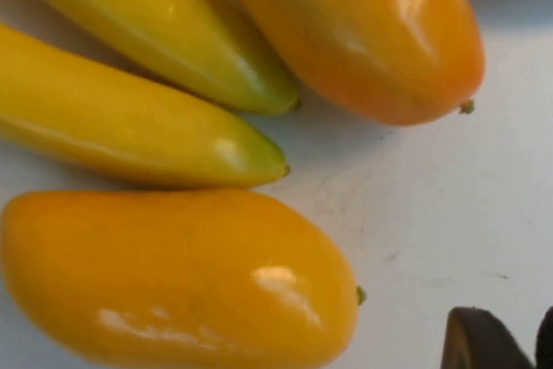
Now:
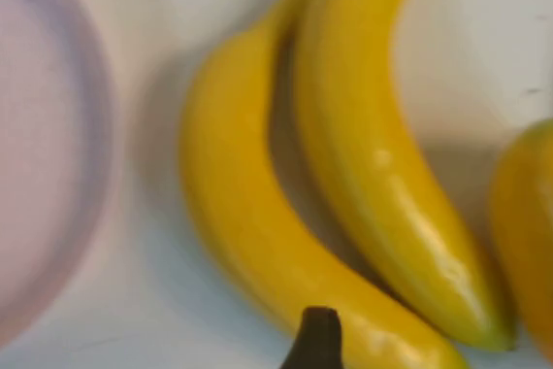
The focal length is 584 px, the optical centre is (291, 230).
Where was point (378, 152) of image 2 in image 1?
out of view
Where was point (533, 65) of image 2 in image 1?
out of view
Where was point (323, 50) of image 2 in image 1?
out of view
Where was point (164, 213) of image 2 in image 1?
out of view
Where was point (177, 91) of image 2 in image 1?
out of view
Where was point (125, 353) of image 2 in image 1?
out of view
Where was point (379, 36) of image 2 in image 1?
out of view
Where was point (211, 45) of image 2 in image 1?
out of view
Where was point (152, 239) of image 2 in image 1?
out of view
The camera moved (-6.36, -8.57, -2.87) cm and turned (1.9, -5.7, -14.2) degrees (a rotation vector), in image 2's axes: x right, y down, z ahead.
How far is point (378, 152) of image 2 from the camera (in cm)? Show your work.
Match in image 1: out of view, so can't triangulate
Depth ≈ 21.4 cm
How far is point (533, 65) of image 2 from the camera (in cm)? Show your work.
Match in image 1: out of view, so can't triangulate
Depth ≈ 24.4 cm
